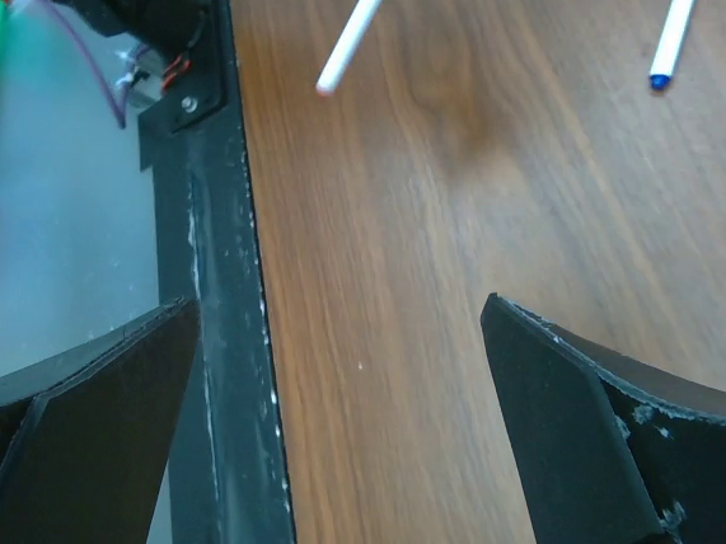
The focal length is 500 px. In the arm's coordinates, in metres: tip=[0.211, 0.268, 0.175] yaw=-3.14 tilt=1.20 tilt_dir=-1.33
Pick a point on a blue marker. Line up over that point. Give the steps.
Blue marker: at (682, 4)
Where the gripper would land: (489, 341)
Gap right in the picture ≈ 0.115 m
Gap up in the picture ≈ 0.164 m
Picture right, in the arm's axes = (cos(yaw), sin(yaw)) = (cos(-3.14), sin(-3.14)) = (-1.000, -0.002)
Picture up, in the arm's axes = (-sin(yaw), cos(yaw)) = (0.002, -1.000)
Move = gap right × picture right + gap up × picture up = 0.115 × (-1.000, -0.002) + 0.164 × (0.002, -1.000) = (-0.115, -0.164) m
New position = tip + move = (0.211, 0.268) + (-0.115, -0.164) = (0.096, 0.104) m
Distance to move = √((-0.115)² + (-0.164)²) = 0.200 m
Lined up before the move (within 0.02 m)? 0.200 ≥ 0.02, so no
